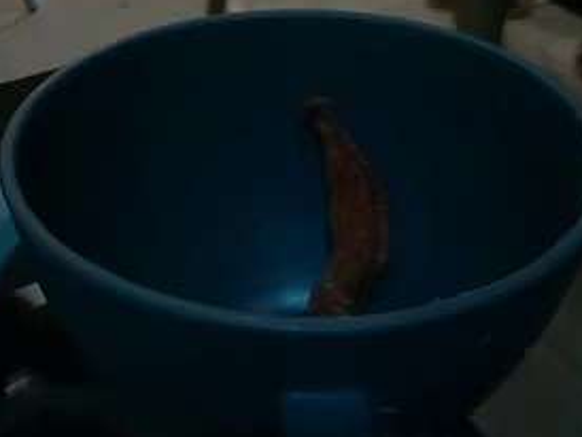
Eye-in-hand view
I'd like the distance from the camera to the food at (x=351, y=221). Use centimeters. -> 16.9 centimeters
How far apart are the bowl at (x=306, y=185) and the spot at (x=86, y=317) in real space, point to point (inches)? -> 3.4 inches
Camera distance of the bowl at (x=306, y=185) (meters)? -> 0.187 meters
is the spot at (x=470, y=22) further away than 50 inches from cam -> no
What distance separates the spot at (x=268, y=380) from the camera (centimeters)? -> 10.3 centimeters
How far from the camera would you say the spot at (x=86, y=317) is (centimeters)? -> 10.8 centimeters
